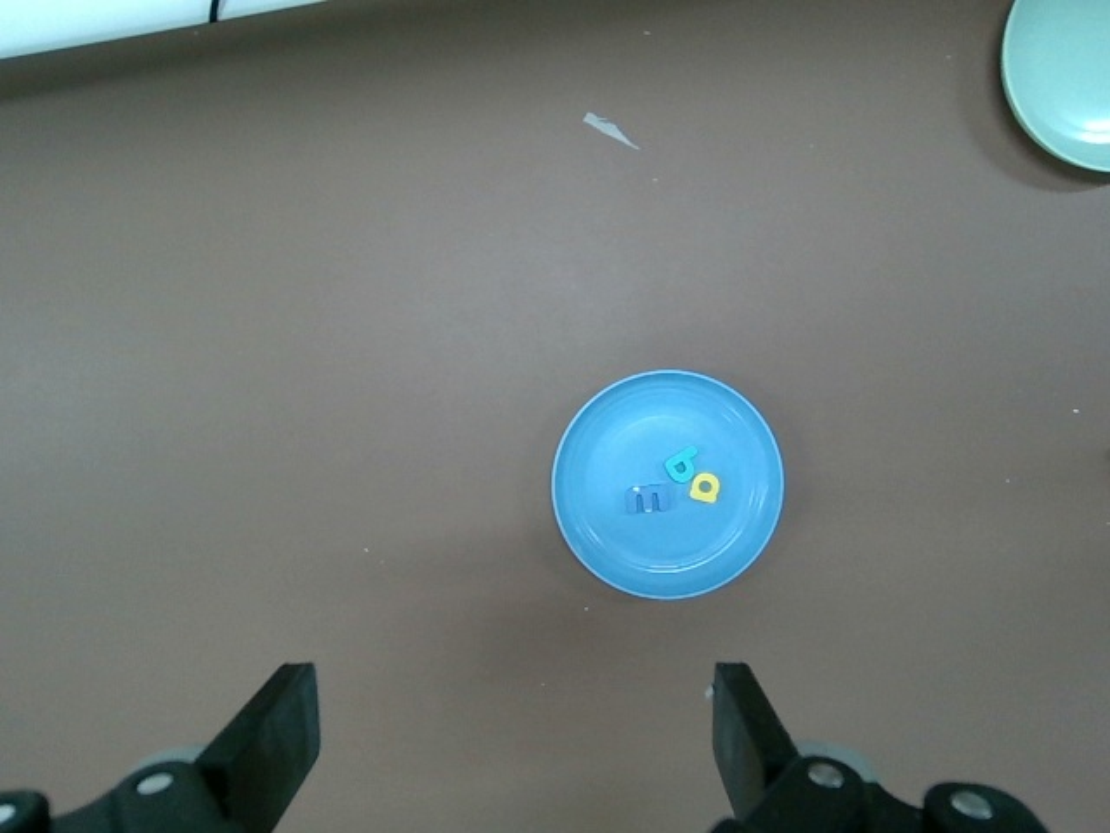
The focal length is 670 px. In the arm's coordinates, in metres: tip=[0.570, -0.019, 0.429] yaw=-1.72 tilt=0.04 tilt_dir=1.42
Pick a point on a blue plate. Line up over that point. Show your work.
Blue plate: at (668, 464)
Spot straight below the gripper: (569, 453)
Error right in the image: about 0.086 m
Error up in the image: about -0.011 m
Image right, in the arm's axes = (cos(yaw), sin(yaw)) = (cos(-1.72), sin(-1.72)) = (-0.149, -0.989)
Image up, in the arm's axes = (-sin(yaw), cos(yaw)) = (0.989, -0.149)
Move = error right * image right + error up * image up = 0.086 * (-0.149, -0.989) + (-0.011) * (0.989, -0.149) = (-0.024, -0.083) m
Goal = tip + move = (0.570, -0.019) + (-0.024, -0.083) = (0.546, -0.102) m
Distance to move = sqrt((-0.024)^2 + (-0.083)^2) = 0.086 m
Lined up to begin with (within 0.02 m)? 0.086 >= 0.02, so no
